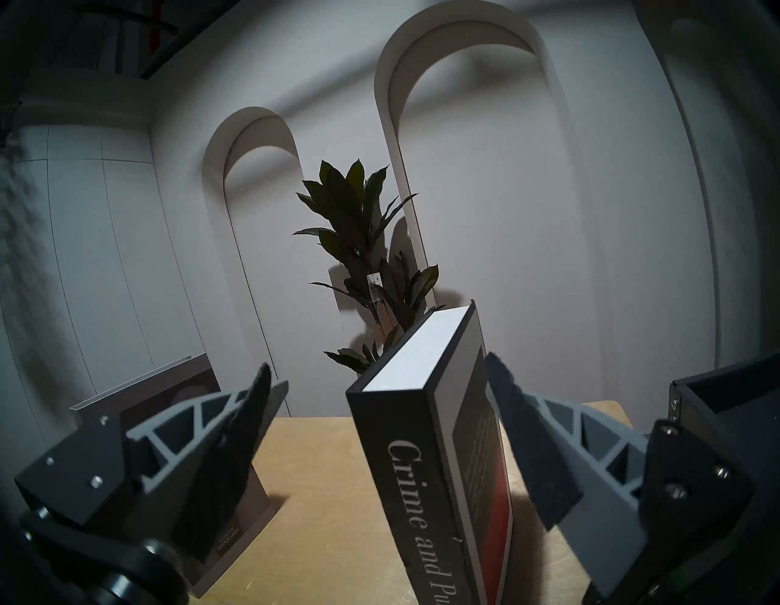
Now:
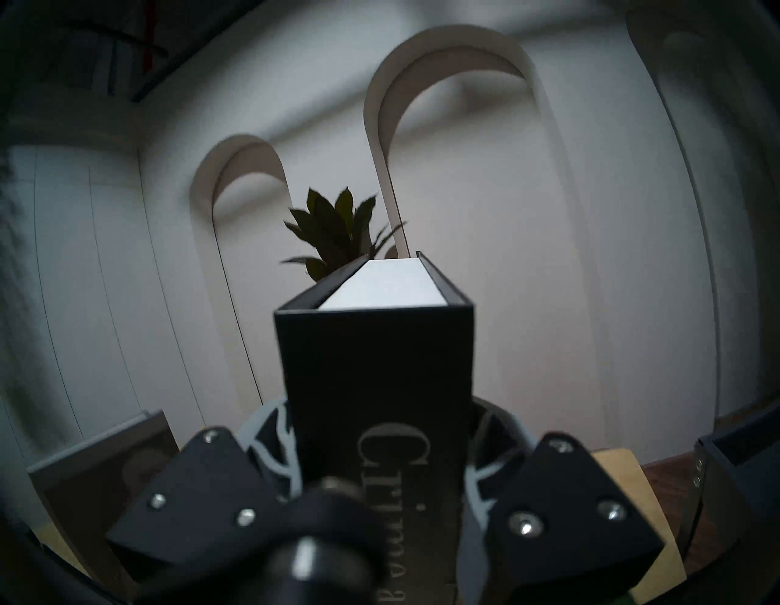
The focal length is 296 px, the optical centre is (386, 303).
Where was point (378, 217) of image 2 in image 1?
[389, 189]
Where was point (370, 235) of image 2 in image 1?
[380, 207]
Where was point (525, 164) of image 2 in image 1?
[534, 138]
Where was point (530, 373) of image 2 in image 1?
[532, 343]
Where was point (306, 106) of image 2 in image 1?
[317, 79]
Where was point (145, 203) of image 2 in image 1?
[157, 177]
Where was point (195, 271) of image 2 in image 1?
[208, 243]
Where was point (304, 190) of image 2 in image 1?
[316, 162]
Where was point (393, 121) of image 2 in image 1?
[403, 93]
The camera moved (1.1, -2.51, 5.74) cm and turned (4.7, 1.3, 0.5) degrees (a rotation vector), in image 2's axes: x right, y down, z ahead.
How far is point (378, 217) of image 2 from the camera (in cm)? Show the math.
Match in image 1: (389, 189)
Lens distortion: small
Without the rotation = (389, 189) rotated by (-4.7, -1.3, -0.5) degrees = (381, 216)
Shift in x = 381 − 378 = 3 px, too small to triangulate
Depth ≈ 138.6 cm
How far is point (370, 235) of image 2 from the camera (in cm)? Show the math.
Match in image 1: (380, 207)
Lens distortion: small
Without the rotation = (380, 207) rotated by (-4.7, -1.3, -0.5) degrees = (373, 233)
Shift in x = 373 − 370 = 3 px, too small to triangulate
Depth ≈ 140.6 cm
